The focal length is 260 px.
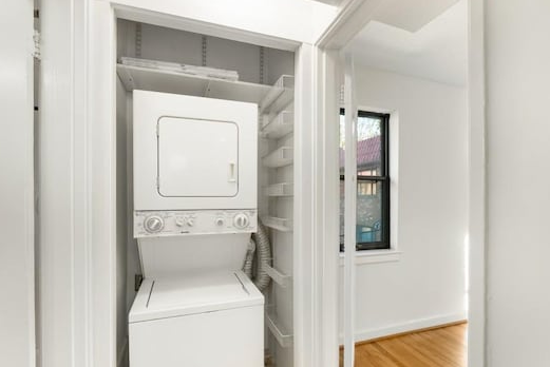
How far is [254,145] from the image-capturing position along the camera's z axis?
5.03 feet

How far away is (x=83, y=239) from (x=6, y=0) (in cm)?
83

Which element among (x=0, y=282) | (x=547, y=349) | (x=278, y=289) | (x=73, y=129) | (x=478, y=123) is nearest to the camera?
(x=547, y=349)

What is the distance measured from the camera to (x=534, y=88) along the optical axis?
0.50 meters

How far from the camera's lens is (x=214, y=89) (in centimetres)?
178

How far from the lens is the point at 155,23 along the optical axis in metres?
1.33

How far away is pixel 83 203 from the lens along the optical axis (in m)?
1.07

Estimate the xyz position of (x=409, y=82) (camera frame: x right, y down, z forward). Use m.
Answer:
(1.32, -0.98, 2.64)

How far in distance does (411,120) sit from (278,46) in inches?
69.5

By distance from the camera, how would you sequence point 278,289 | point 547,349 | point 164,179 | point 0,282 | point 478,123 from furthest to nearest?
point 278,289, point 164,179, point 0,282, point 478,123, point 547,349

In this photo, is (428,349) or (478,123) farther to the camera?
(428,349)

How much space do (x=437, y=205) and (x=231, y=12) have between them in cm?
256

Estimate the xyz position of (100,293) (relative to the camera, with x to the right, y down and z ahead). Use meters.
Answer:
(-0.75, 0.48, 1.12)

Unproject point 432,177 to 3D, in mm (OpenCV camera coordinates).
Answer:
(1608, -51, 2678)

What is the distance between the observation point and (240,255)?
5.79ft

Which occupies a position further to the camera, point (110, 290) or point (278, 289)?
point (278, 289)

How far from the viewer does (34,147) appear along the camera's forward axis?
1.03m

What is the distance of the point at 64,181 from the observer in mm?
1040

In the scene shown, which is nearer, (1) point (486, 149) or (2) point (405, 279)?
(1) point (486, 149)

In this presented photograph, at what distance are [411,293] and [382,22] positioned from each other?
2.41m

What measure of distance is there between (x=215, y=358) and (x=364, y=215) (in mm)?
1929

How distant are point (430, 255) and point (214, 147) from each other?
247 centimetres

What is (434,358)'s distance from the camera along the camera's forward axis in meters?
2.16
